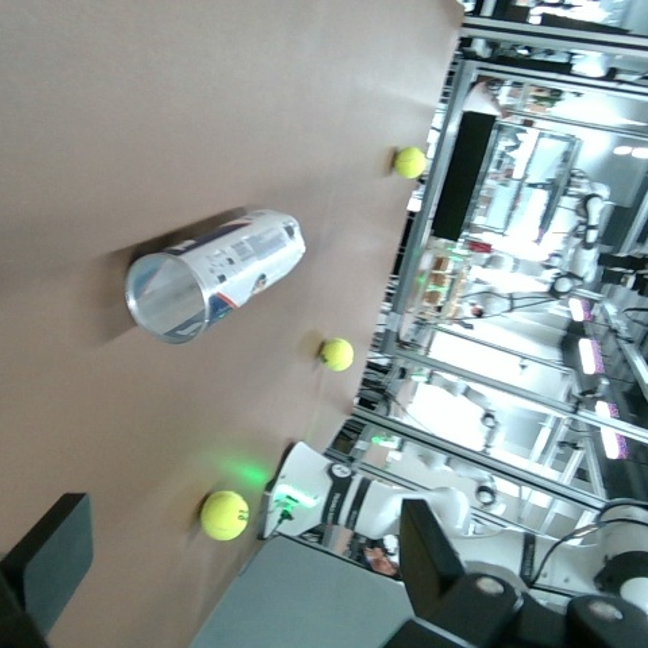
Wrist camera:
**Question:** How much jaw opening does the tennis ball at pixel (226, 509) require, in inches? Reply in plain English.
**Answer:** 2.6 inches or so.

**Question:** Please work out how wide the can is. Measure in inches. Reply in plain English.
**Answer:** Around 2.8 inches across.

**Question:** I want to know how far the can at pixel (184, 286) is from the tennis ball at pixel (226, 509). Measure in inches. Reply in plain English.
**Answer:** My estimate is 15.9 inches.

